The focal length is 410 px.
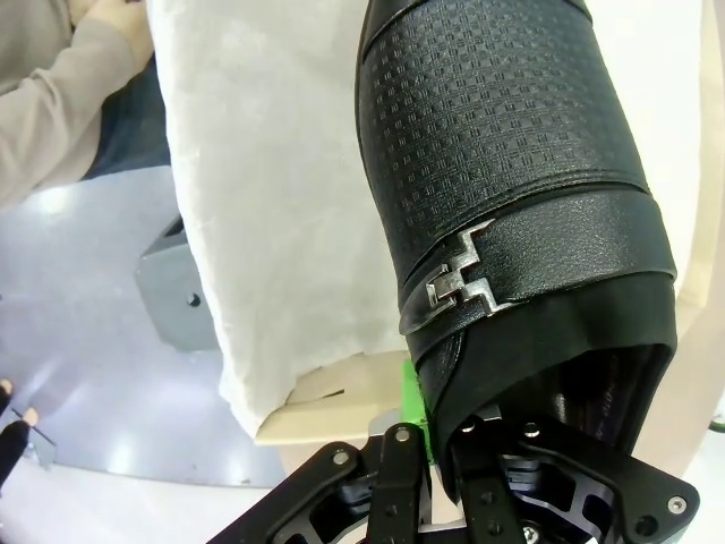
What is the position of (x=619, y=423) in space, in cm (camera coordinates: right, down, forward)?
(8.4, 4.8, 11.2)

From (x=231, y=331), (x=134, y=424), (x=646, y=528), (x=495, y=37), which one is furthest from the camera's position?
(x=134, y=424)

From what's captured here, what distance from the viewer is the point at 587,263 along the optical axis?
0.284 feet

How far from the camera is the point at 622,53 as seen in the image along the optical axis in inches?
8.19

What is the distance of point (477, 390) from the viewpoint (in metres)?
0.10

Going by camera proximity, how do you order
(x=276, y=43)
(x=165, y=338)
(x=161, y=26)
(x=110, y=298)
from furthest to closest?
1. (x=110, y=298)
2. (x=165, y=338)
3. (x=276, y=43)
4. (x=161, y=26)

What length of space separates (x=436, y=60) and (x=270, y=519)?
0.431 feet

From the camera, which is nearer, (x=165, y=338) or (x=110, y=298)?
(x=165, y=338)

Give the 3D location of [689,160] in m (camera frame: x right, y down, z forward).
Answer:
(0.298, -0.109, 0.282)

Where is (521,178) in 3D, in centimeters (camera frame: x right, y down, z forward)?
(3.9, -2.5, 9.6)

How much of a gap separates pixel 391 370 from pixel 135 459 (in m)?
1.98

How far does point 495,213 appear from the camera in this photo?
0.321 ft

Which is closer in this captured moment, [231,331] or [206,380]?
[231,331]

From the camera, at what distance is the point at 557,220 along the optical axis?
90mm

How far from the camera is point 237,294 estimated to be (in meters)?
0.23

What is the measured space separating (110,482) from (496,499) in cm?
241.9

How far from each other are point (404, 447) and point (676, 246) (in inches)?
14.36

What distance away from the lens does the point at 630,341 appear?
0.09 m

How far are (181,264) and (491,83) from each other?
867 mm

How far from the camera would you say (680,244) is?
1.027 feet

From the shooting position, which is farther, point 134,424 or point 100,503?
point 100,503

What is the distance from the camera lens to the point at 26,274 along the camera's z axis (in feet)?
4.26

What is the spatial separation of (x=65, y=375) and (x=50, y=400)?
10.50 inches
